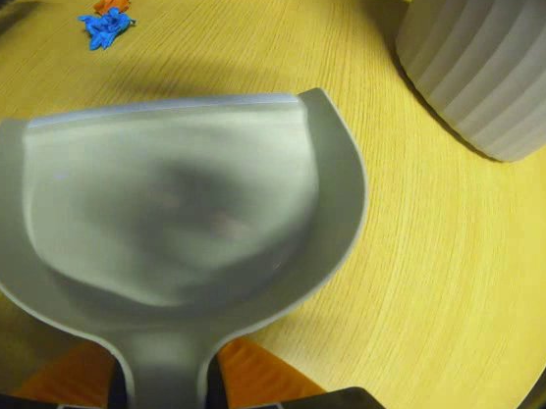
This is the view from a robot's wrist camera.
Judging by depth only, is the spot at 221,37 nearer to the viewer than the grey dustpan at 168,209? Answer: No
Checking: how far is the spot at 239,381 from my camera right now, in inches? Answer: Roughly 3.7 in
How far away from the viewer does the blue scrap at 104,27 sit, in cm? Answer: Roughly 19.7 cm
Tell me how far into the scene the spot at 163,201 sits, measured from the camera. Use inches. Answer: Roughly 6.2 in
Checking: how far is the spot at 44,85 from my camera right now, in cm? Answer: Roughly 18.2 cm
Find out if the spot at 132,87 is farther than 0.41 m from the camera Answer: No
